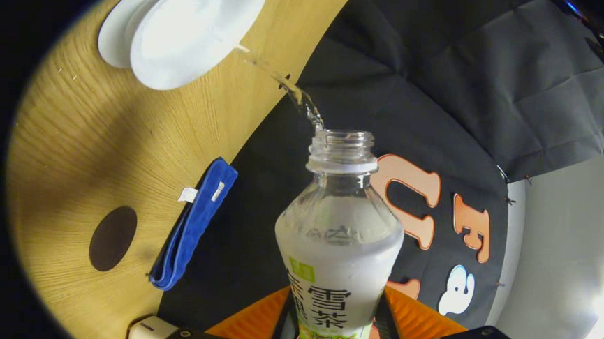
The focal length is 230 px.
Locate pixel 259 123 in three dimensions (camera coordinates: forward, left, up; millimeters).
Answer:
(652, 129, 157)

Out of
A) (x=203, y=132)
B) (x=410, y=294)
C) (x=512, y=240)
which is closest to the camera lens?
(x=203, y=132)

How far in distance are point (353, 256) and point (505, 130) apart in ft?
4.150

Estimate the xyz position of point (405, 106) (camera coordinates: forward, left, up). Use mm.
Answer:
(812, -407, 301)

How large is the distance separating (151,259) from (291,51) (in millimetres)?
560

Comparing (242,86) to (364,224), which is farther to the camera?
(242,86)

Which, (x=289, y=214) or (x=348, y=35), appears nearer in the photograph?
(x=289, y=214)

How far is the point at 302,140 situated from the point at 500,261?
1296mm

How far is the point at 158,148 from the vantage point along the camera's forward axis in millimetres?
225

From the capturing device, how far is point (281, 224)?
87 millimetres

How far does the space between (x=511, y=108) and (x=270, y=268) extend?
48.36 inches

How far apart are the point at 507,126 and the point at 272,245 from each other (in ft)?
4.004

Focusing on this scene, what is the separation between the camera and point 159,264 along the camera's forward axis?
337 mm

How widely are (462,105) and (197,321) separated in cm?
134.6

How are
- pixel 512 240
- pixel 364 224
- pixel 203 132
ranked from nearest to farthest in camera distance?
pixel 364 224, pixel 203 132, pixel 512 240

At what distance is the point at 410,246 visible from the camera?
0.622 metres

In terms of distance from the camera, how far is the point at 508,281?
0.806 m

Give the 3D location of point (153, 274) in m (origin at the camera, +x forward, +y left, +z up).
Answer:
(0.319, 0.300, -0.216)

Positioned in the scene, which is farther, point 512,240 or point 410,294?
point 512,240

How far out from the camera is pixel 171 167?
0.935ft

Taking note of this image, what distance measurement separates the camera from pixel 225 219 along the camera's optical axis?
0.545m

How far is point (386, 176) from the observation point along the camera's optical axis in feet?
2.278

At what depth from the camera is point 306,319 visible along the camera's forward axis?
0.308 ft
